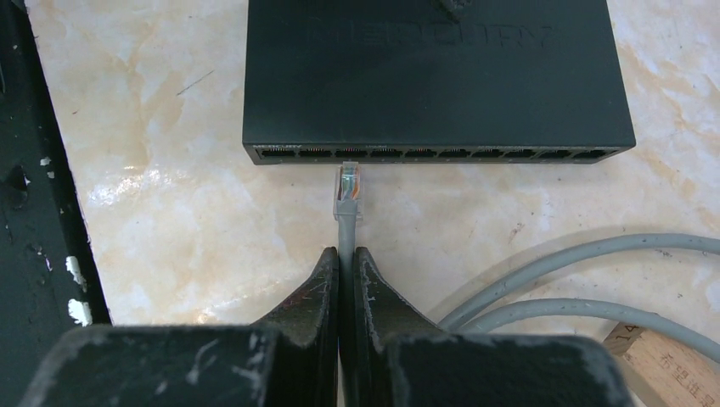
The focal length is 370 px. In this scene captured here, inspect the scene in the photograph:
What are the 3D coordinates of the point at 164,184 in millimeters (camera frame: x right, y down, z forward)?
(-83, -9, 154)

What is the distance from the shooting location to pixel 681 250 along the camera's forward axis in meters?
0.168

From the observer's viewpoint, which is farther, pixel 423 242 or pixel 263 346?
pixel 423 242

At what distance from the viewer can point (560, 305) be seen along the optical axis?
0.153 metres

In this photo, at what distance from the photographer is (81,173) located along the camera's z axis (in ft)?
0.497

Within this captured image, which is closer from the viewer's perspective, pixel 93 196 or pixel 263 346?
pixel 263 346

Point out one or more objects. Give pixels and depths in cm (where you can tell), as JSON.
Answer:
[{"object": "plug", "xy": [348, 181], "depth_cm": 14.0}, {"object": "port", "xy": [350, 153], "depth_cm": 15.2}, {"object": "cable", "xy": [346, 227]}]

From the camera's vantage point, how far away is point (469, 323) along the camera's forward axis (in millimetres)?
152

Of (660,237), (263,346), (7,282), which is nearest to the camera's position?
(263,346)

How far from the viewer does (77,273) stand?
0.466 ft

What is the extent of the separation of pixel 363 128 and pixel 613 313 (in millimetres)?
128

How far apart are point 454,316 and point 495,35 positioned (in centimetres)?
12.0

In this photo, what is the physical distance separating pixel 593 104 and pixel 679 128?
7.1cm

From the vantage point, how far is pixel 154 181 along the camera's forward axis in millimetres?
154

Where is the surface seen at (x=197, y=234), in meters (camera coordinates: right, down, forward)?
(-0.067, 0.012, 0.150)

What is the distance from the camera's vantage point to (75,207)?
149 millimetres

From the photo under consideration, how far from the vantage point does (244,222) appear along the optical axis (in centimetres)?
15.3

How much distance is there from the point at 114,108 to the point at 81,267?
0.227 feet
